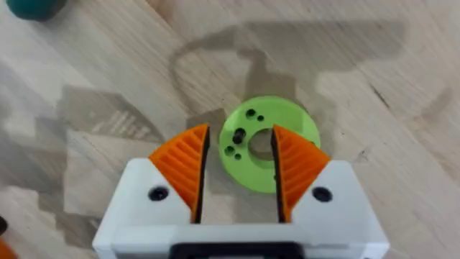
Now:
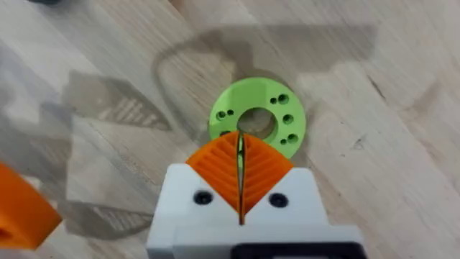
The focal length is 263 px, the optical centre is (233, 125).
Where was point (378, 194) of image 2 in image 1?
[386, 210]
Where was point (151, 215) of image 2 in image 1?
hidden
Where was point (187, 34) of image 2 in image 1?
[176, 45]
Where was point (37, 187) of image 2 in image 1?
[33, 199]
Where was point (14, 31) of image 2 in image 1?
[10, 47]
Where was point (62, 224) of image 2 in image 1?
[61, 236]
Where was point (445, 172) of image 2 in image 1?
out of view
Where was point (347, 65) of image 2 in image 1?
[346, 73]
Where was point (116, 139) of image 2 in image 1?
[110, 153]
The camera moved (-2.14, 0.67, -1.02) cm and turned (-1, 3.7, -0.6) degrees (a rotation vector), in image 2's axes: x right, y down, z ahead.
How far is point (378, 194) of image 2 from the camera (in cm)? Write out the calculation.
Same point in image 1: (386, 210)
Lens distortion: small
With the camera's turn undone = (386, 210) rotated by (1, -3.7, 0.6) degrees = (362, 204)
Shift in x = 362 − 378 = -16 px
Pixels from centre = 362 − 233 = 129 px
Depth = (focal length × move right − pixels from centre × move ahead) ÷ shift = (263 × (-2.14) − 129 × (-1.02)) ÷ (-16) = (-562.82 − (-131.58)) ÷ (-16) = -431.24 ÷ (-16) = 27.0 cm
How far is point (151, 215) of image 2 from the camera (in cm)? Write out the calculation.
Same point in image 1: hidden, so can't triangulate
Depth by eye ≈ 28.6 cm
